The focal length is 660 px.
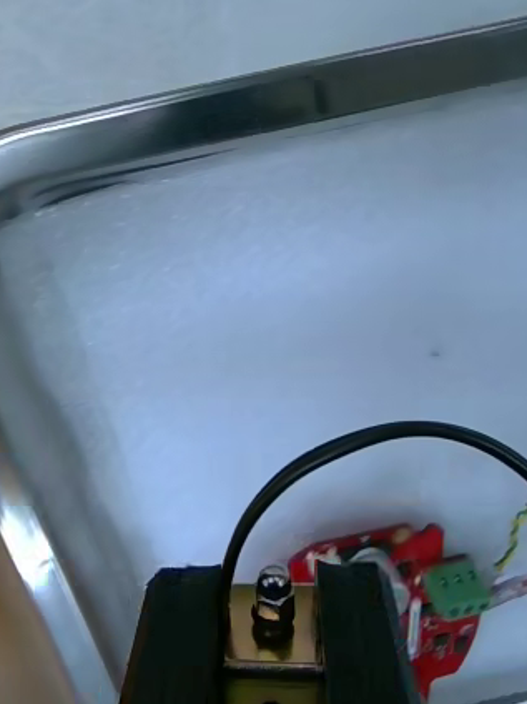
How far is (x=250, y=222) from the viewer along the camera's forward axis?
0.554ft

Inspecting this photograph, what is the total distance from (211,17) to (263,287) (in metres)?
0.069

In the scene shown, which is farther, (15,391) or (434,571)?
(434,571)

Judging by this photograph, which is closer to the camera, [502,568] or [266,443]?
[266,443]

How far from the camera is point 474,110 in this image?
16.2 cm

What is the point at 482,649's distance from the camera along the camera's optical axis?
0.819 ft

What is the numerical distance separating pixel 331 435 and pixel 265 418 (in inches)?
0.84

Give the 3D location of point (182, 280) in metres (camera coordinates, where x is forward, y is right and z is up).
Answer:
(0.174, -0.022, 0.019)

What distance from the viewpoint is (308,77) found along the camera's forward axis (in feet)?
0.428

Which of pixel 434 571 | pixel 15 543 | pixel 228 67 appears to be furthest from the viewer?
pixel 434 571

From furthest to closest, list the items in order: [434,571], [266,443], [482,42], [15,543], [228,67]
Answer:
[434,571]
[266,443]
[15,543]
[228,67]
[482,42]

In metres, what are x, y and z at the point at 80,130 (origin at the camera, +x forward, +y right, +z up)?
(0.131, -0.038, 0.045)

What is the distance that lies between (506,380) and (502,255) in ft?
0.132

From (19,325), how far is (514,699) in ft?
0.749

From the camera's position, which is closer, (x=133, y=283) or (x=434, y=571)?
(x=133, y=283)

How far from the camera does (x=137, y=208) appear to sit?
16.4 centimetres

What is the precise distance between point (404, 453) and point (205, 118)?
122mm

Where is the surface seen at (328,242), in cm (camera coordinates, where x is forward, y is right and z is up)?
(17.4, 1.7, 3.0)

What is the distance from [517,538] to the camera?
8.93 inches

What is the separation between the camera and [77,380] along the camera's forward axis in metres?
0.182

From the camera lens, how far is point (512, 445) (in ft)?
0.687

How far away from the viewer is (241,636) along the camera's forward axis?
0.099 m

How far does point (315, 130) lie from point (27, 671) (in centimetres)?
20.0
